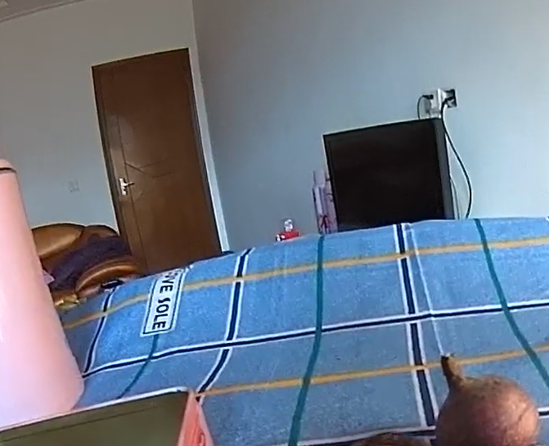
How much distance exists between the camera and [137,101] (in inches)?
172.07

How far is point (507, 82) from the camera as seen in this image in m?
1.499

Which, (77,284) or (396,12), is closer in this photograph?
(396,12)

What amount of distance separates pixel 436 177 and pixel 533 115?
15.75 inches

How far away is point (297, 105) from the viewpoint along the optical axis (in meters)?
2.923

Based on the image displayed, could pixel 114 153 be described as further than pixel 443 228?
Yes

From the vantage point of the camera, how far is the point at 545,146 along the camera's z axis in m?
1.409

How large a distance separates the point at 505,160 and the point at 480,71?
335 mm

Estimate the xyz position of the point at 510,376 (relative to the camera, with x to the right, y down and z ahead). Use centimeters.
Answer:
(14.8, 9.2, 27.7)

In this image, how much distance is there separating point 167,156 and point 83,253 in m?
1.336

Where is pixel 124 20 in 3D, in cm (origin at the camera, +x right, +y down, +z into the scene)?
(-143.3, -192.2, 424.7)

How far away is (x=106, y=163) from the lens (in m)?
4.291

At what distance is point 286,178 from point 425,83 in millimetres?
1486

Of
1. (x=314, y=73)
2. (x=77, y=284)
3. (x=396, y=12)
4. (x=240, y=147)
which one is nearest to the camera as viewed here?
(x=396, y=12)

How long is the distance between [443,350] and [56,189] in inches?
167.68

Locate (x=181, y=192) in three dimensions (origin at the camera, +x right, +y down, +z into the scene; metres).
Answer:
(-0.861, -0.305, 4.595)

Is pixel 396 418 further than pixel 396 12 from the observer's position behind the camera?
No

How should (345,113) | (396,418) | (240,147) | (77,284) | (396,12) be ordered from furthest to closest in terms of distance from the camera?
(240,147) > (77,284) > (345,113) > (396,12) > (396,418)

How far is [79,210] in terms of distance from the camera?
4.153 m

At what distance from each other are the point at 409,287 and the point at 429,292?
19 millimetres

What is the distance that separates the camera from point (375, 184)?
201.9 centimetres

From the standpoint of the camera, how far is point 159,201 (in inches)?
177.28

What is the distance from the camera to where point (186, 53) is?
452.4 cm
